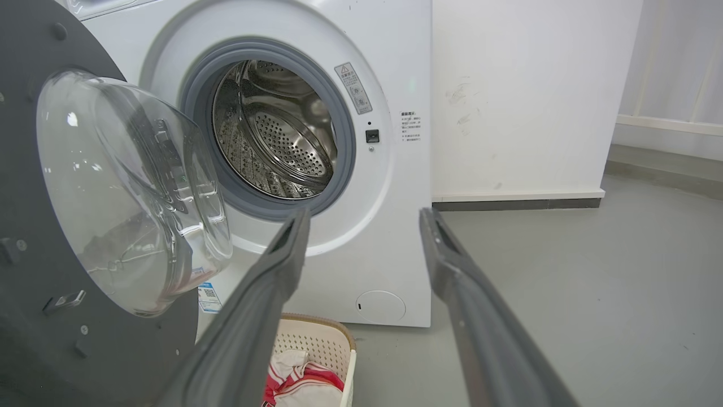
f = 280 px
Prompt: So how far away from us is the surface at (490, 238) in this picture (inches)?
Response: 38.2 inches

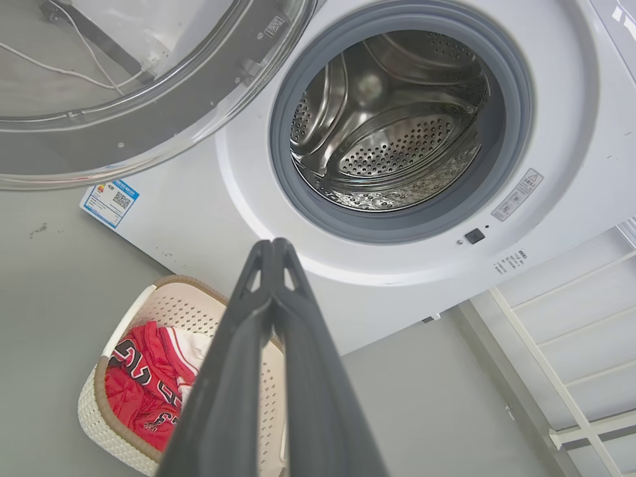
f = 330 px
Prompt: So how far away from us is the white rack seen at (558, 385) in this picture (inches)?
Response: 67.0 inches

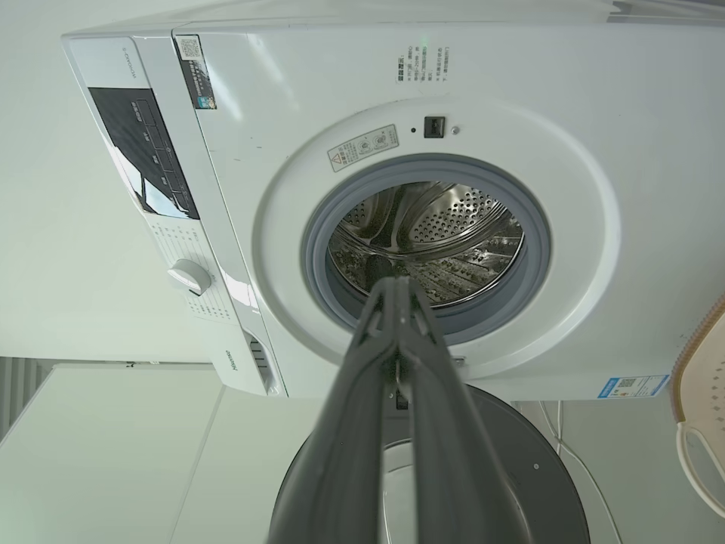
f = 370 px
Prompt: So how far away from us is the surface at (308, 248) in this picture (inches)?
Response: 19.9 inches

